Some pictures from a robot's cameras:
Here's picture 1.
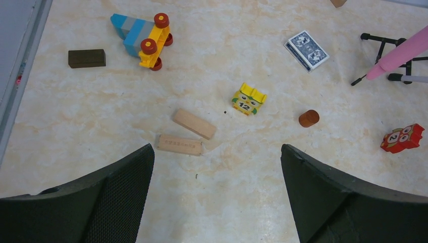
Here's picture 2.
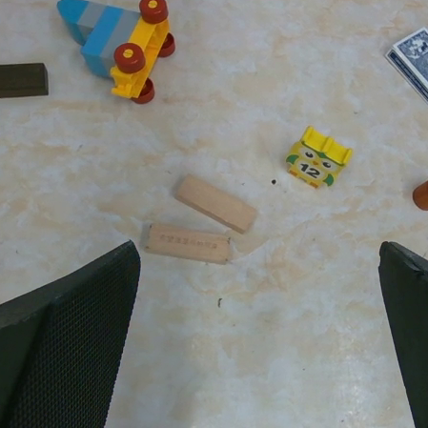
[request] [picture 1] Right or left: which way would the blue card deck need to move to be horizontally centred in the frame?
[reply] Left
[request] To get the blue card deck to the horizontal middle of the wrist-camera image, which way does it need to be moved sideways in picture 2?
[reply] Left
